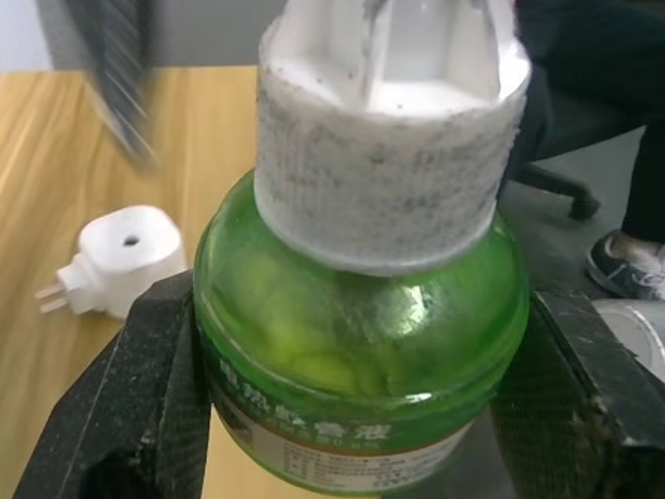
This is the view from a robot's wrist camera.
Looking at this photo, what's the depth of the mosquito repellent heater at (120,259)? 30.8 centimetres or so.
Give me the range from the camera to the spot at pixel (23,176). Roughly 40.7 centimetres.
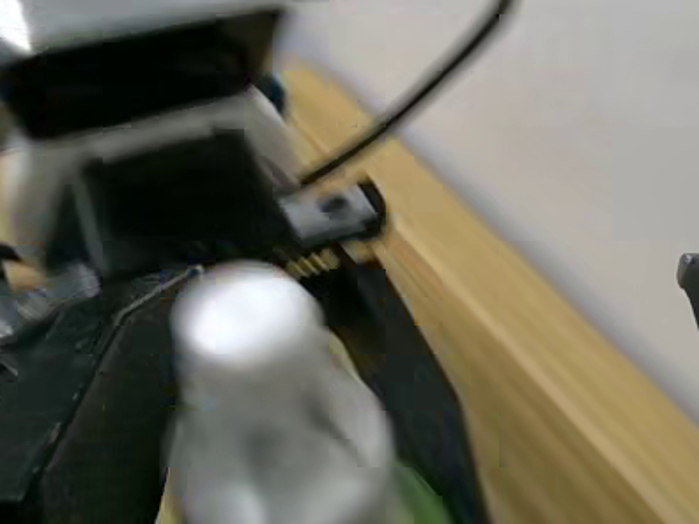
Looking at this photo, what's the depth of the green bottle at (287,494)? 8.9 centimetres or so.
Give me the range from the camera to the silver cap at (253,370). Roughly 8.5 centimetres.
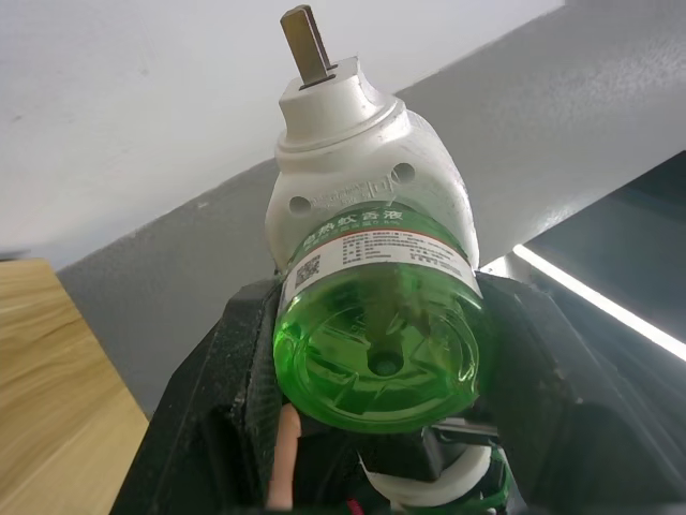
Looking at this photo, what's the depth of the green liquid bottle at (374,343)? 7.6 centimetres or so.
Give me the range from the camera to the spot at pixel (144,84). Roughly 28.8 centimetres.
